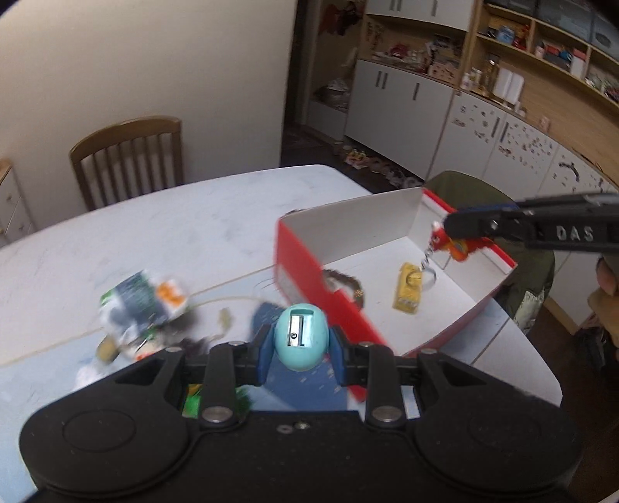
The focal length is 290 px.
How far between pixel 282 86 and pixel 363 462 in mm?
1437

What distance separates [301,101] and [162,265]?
3030mm

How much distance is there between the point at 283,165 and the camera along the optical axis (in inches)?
91.83

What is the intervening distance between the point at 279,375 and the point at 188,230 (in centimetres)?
29.5

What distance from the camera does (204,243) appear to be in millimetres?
447

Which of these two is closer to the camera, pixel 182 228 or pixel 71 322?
pixel 71 322

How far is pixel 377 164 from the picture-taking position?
2406 millimetres

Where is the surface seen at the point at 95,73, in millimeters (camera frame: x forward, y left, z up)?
(668, 762, 699)

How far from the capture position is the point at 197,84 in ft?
3.149

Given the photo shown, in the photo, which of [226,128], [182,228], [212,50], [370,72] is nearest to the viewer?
[182,228]

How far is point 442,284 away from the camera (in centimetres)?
44.0

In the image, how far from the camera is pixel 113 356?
10.92 inches

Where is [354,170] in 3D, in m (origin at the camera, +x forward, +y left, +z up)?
(2.419, -0.450, 0.821)

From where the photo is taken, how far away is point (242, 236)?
0.469m

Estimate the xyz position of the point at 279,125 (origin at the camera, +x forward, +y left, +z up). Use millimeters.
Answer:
(1327, 123, 690)

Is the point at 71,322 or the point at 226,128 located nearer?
the point at 71,322

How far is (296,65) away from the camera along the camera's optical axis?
2.568m

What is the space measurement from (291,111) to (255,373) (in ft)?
10.993

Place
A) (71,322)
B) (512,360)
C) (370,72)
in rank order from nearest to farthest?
(71,322), (512,360), (370,72)

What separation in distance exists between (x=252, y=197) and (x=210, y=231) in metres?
0.129

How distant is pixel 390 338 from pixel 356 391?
0.097m

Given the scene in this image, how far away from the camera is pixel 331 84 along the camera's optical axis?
2507mm
